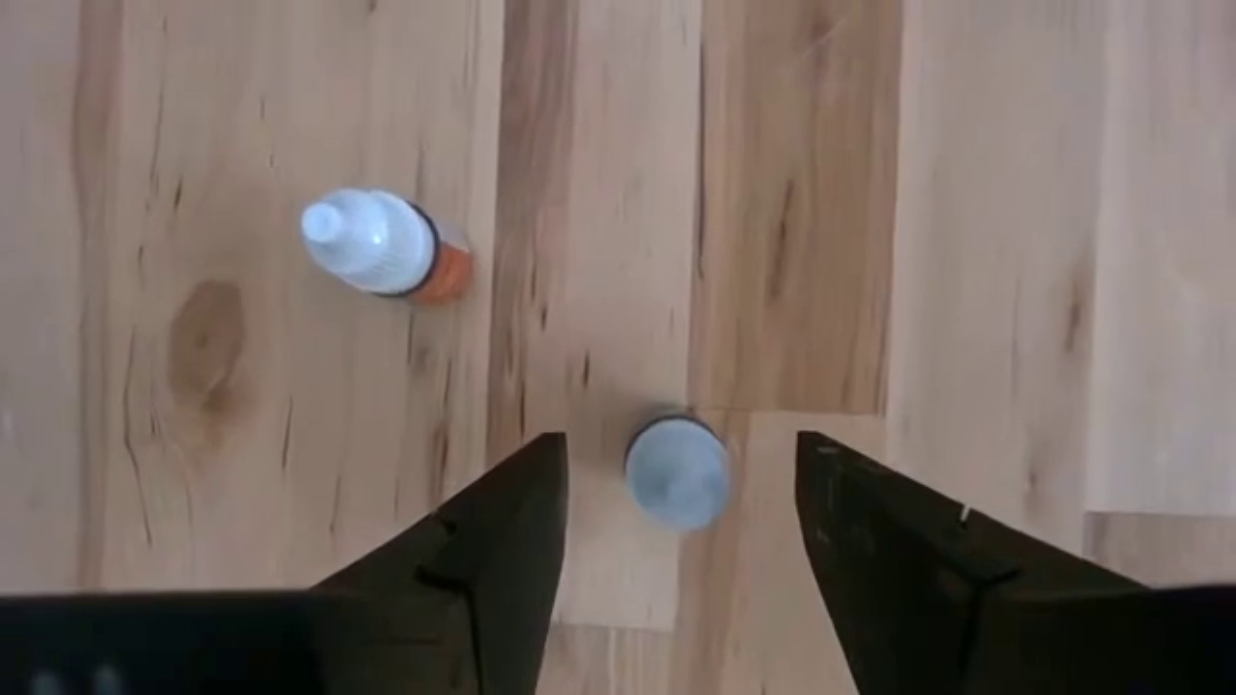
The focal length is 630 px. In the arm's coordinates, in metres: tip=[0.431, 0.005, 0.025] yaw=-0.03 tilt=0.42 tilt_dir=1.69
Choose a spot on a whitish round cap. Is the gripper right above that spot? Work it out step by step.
Whitish round cap: pixel (674, 473)
Where the gripper would land: (690, 455)
Offset right in the picture ~ -0.002 m
Offset up in the picture ~ -0.001 m
Picture right, in the arm's axes = (cos(yaw), sin(yaw)) = (cos(-0.03), sin(-0.03)) = (1.000, -0.030)
Picture up, in the arm's axes = (-sin(yaw), cos(yaw)) = (0.030, 1.000)
Move = offset right * picture right + offset up * picture up = -0.002 * (1.000, -0.030) + (-0.001) * (0.030, 1.000) = (-0.002, -0.001) m
Target = tip + move = (0.431, 0.005) + (-0.002, -0.001) = (0.429, 0.004) m
Length of the move = sqrt((-0.002)**2 + (-0.001)**2) = 0.002 m
Lined up (within 0.02 m)? 0.002 < 0.02, so yes
